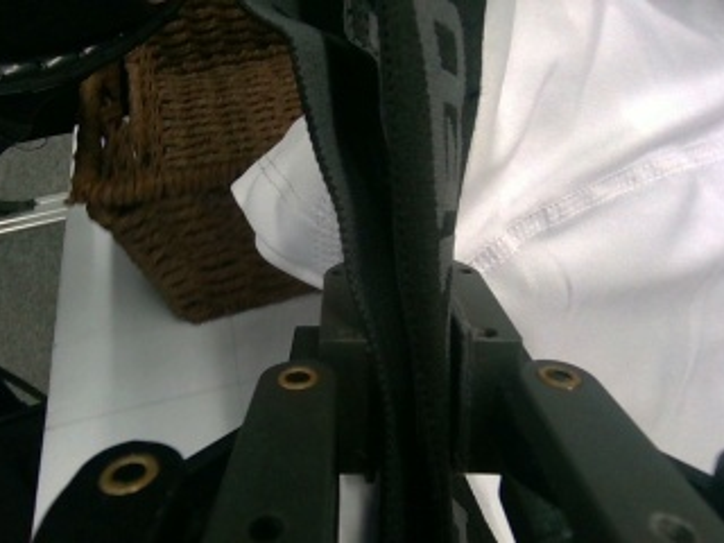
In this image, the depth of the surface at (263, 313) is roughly 0.30 m.
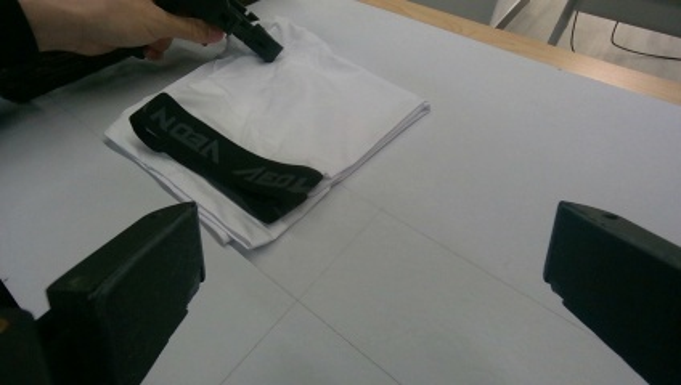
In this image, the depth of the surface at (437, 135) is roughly 0.32 m.
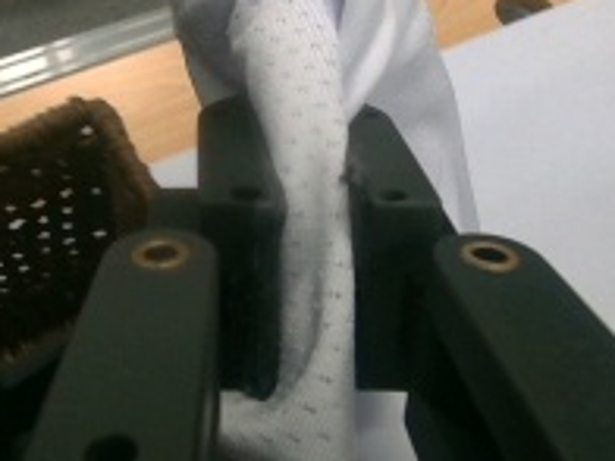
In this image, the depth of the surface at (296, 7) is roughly 0.09 m.
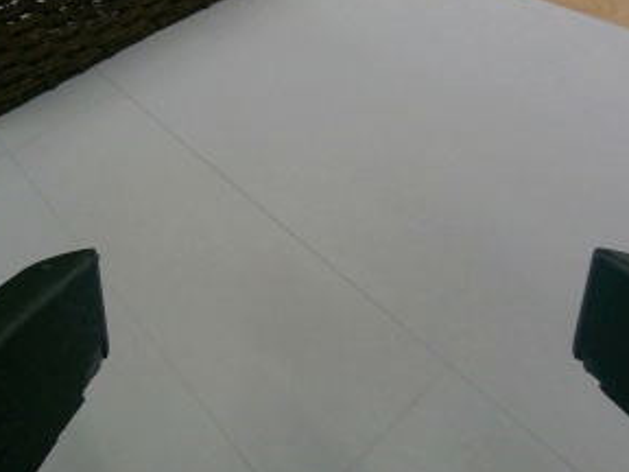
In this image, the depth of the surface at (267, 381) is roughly 0.21 m.
